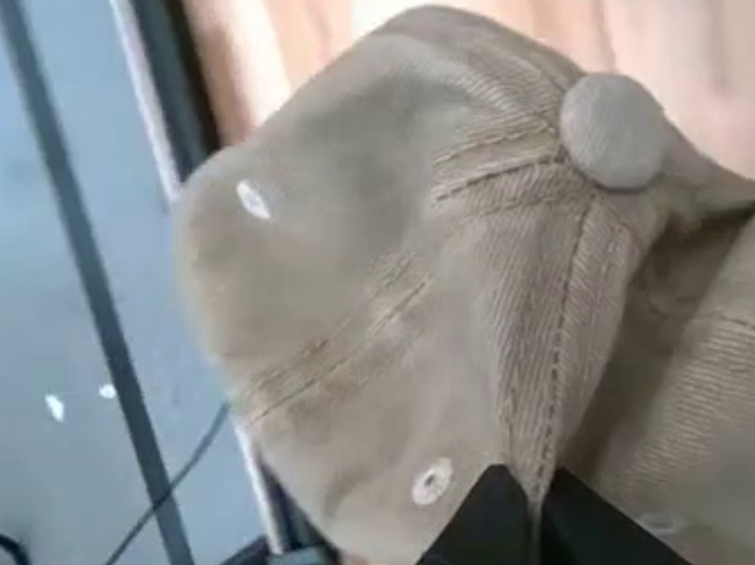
Would a gripper moving from the tan hat to the top button at <611, 115> need to go leftward in the frame?
Answer: No
Scanning the image from left to right, is the top button at <611, 115> passed before the tan hat?
Answer: No
